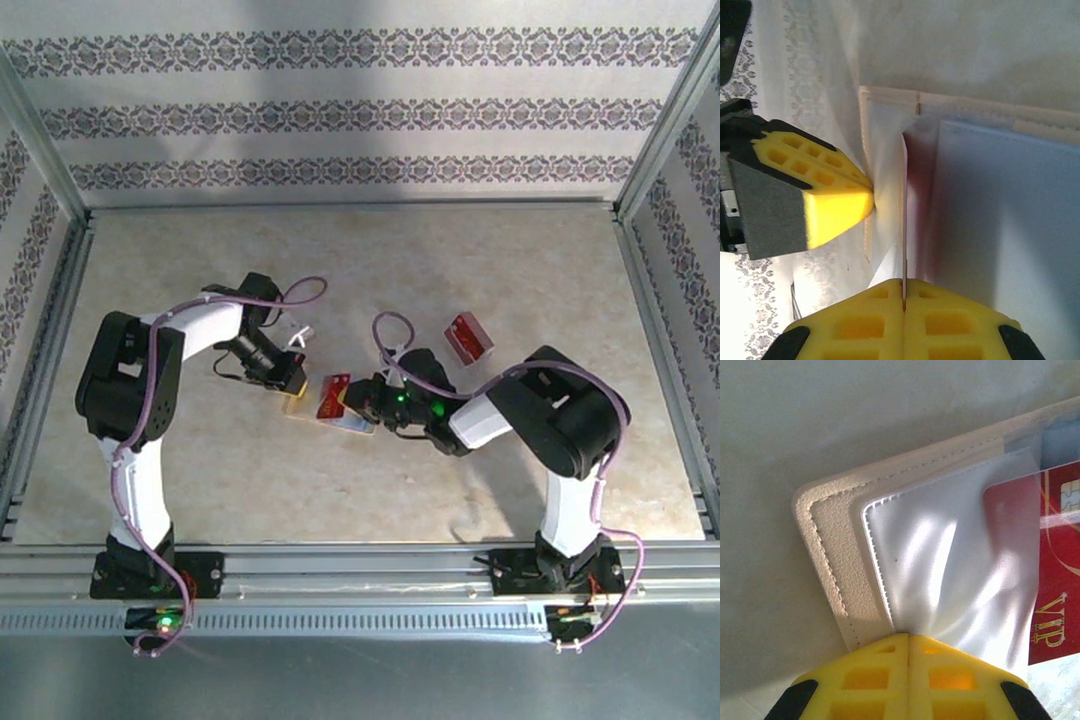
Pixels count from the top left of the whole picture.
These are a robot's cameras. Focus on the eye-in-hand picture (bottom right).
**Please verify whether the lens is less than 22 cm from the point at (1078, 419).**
Yes.

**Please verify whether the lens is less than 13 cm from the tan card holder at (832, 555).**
Yes.

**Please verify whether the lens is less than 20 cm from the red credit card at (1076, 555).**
Yes.

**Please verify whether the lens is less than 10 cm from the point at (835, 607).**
Yes.

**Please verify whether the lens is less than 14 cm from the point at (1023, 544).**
Yes.

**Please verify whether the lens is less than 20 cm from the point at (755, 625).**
Yes.

